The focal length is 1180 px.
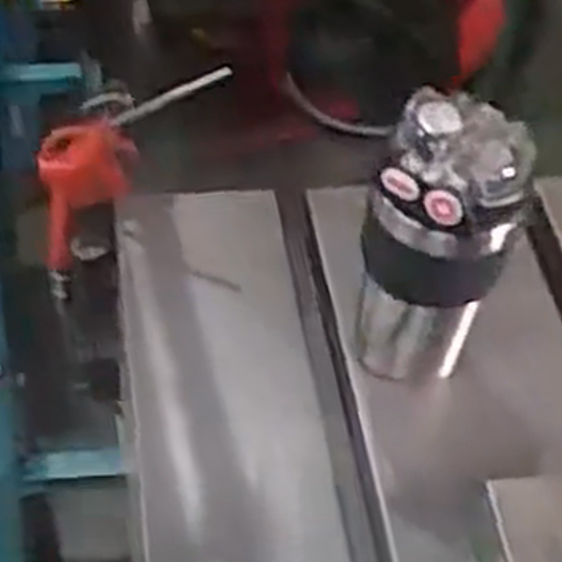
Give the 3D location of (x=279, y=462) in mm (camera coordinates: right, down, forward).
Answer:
(-1, 119, 766)

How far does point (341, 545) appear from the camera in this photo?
74.4cm

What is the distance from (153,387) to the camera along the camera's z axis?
798 millimetres

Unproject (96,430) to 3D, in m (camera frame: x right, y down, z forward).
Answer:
(-0.147, 0.119, 0.924)

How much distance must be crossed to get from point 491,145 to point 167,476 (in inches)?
12.97

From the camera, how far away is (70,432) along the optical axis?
94.6 cm

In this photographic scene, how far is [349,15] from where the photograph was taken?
213.5cm

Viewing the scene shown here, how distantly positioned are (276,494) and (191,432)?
0.238 feet

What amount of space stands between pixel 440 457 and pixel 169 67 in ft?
4.949

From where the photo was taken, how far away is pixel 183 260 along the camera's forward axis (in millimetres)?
770

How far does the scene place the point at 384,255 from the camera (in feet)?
2.192

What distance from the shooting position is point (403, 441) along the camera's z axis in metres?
0.730

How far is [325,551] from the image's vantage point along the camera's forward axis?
74.8 centimetres

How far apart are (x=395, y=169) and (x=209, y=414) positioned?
0.839ft

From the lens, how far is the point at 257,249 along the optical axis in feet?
2.460

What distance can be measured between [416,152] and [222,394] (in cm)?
24.4

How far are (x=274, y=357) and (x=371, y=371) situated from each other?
66 mm

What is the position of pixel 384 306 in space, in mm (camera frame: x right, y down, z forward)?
(63, 16, 728)
